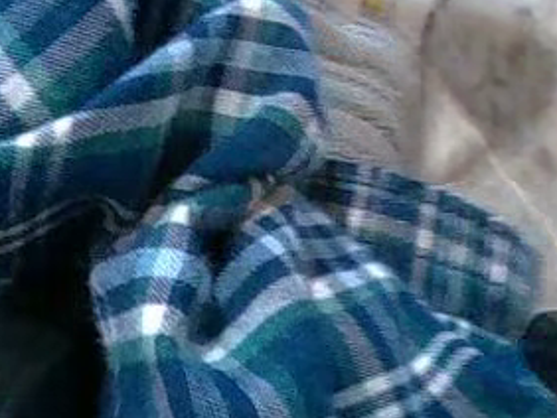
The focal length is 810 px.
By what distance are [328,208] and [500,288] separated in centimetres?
2.7

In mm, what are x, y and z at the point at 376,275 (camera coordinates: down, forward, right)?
(7, 86, 10)

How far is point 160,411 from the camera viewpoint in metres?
0.069

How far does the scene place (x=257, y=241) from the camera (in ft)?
0.271

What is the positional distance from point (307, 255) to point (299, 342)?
1.2 cm

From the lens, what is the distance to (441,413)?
79 millimetres

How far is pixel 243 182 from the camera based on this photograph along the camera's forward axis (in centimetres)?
8.4

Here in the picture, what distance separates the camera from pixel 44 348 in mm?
74

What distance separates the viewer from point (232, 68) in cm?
8.4

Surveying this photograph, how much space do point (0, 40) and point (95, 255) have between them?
0.072 feet

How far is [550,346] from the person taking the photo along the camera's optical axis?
0.297 feet

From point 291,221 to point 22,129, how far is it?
2.9 cm

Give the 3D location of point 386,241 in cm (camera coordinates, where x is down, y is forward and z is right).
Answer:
(0.5, 11.0, 1.5)

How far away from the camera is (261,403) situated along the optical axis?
0.070 meters

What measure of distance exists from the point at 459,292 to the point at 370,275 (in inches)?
1.14

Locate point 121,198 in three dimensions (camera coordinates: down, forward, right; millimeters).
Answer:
(-1, 78, -15)

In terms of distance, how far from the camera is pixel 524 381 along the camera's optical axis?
8.4 cm
